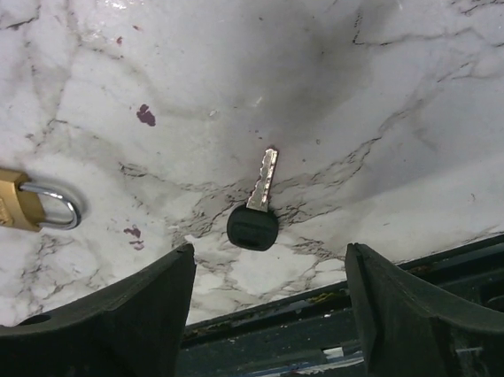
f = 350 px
Measured perpendicular to the gripper's pointing axis, is the key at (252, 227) more than 3 cm away?
A) No
B) Yes
=> A) No
Does the small brass padlock need to be pushed right or left to be horizontally centred in the photo?
A) left
B) right
=> B) right
